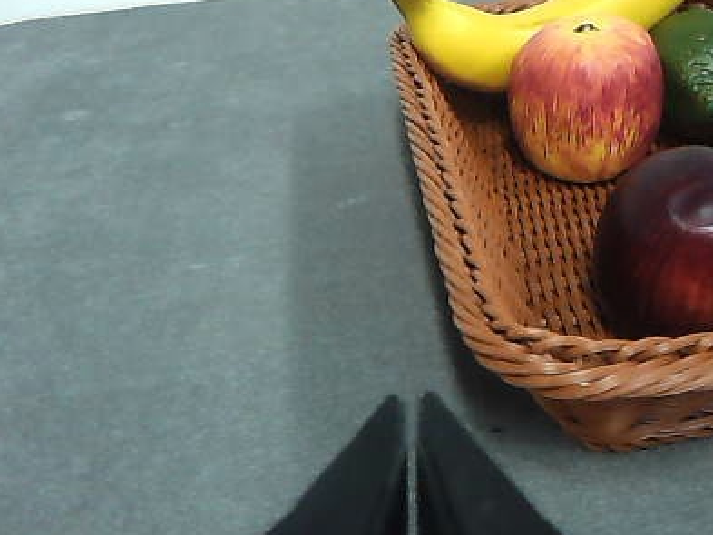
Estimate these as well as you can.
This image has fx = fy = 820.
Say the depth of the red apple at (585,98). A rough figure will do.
0.33 metres
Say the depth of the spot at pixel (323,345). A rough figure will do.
0.32 metres
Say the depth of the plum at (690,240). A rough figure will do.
0.25 metres
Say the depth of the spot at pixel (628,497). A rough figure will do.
0.25 metres
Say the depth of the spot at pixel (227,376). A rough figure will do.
0.31 metres
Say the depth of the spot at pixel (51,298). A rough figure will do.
0.36 metres
